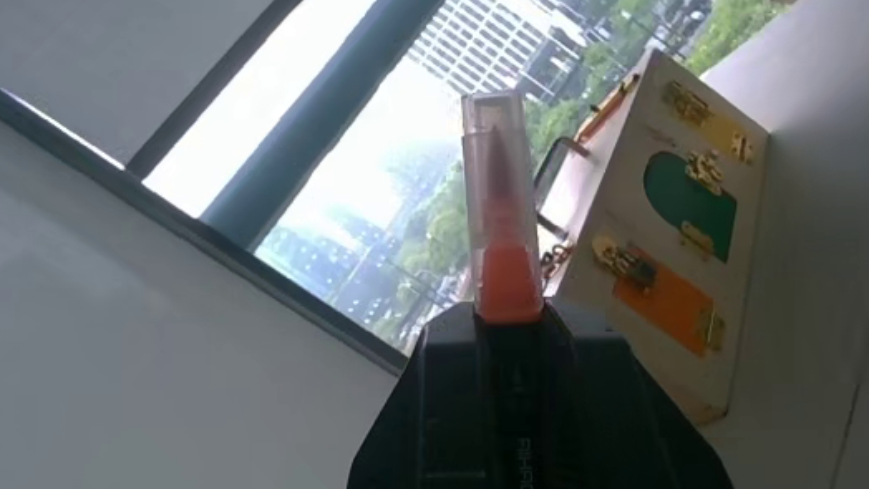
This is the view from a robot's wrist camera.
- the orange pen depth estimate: 9.5 cm
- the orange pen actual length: 3.5 cm
